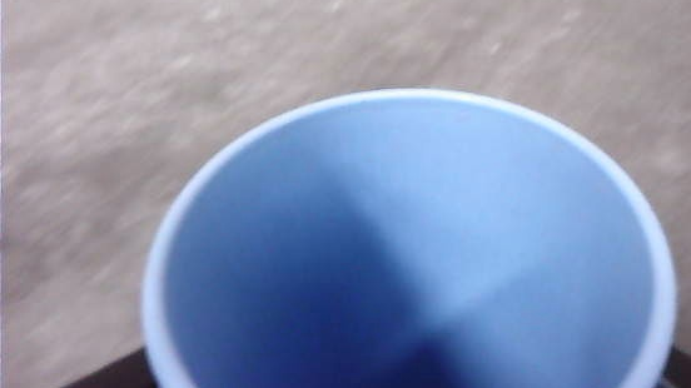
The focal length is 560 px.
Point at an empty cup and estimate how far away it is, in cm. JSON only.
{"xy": [412, 267], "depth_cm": 12.7}
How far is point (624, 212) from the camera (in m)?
0.085
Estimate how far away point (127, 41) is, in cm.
43.8
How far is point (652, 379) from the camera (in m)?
0.066
